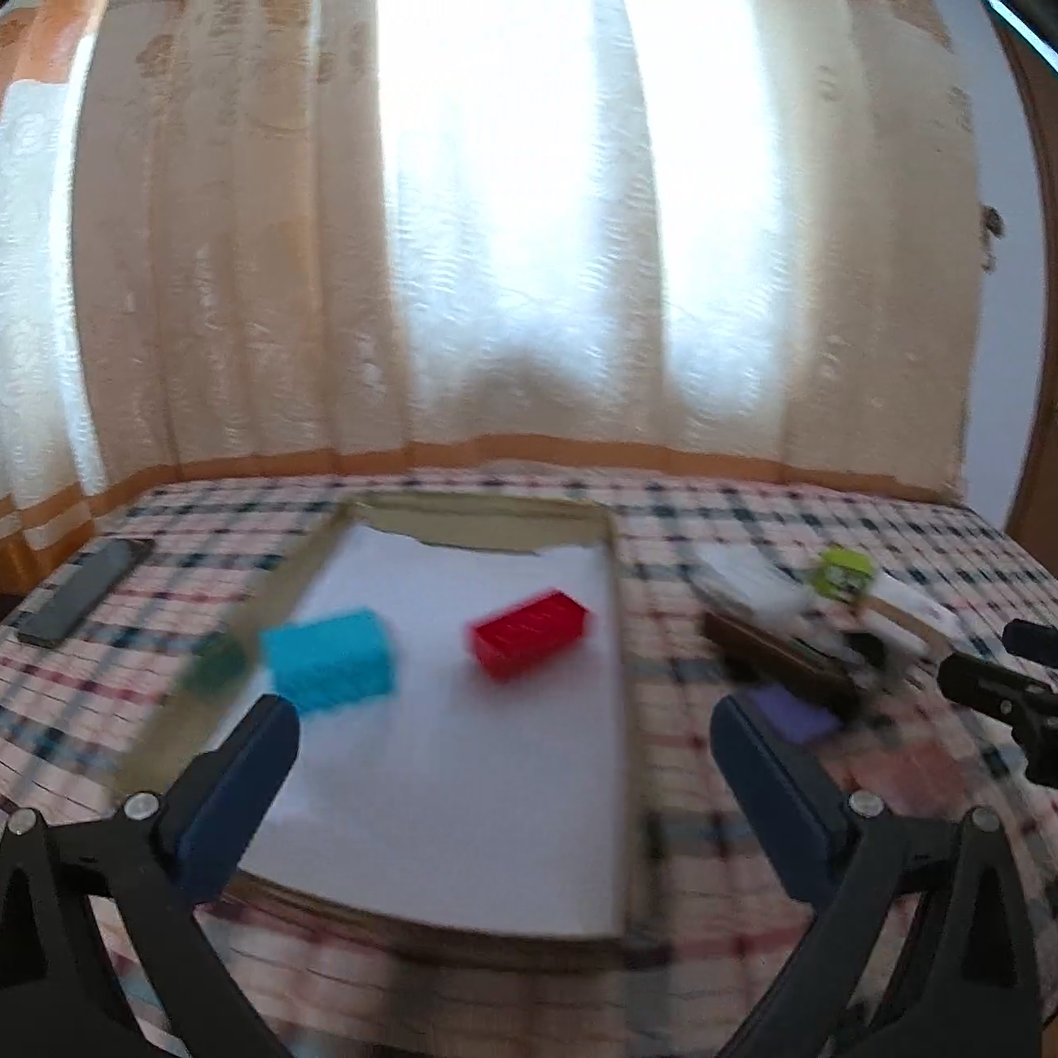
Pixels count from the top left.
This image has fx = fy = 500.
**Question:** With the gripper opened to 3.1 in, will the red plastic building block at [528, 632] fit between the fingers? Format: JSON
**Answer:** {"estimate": true}

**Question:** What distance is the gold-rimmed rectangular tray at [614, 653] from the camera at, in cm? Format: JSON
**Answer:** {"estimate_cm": 27.5}

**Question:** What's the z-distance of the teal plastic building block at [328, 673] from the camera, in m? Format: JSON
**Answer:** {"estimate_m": 0.225}

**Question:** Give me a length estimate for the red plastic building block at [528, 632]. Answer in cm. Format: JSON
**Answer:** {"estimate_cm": 7.2}

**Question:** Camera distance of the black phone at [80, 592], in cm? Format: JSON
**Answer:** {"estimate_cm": 31.5}

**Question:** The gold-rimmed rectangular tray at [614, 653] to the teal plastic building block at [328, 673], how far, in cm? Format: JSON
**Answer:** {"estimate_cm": 15.5}

